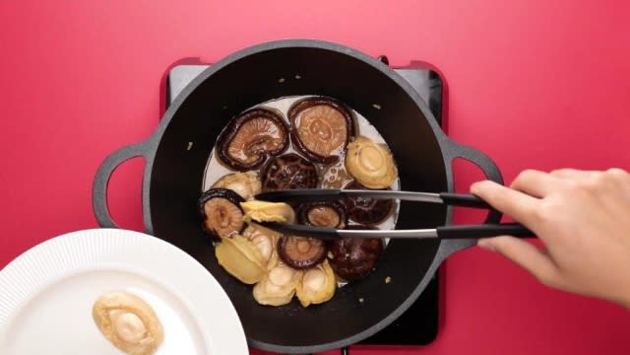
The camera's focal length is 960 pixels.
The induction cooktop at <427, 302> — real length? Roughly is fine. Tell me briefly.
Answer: The estimate for the length of the induction cooktop at <427, 302> is 36 centimetres.
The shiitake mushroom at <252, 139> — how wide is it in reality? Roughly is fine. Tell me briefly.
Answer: The shiitake mushroom at <252, 139> has a width of 5 centimetres.
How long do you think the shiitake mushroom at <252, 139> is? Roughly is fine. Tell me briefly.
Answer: The length of the shiitake mushroom at <252, 139> is about 8 centimetres.
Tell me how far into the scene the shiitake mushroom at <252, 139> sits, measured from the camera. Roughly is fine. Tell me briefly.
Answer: The range from the camera to the shiitake mushroom at <252, 139> is 96 centimetres.
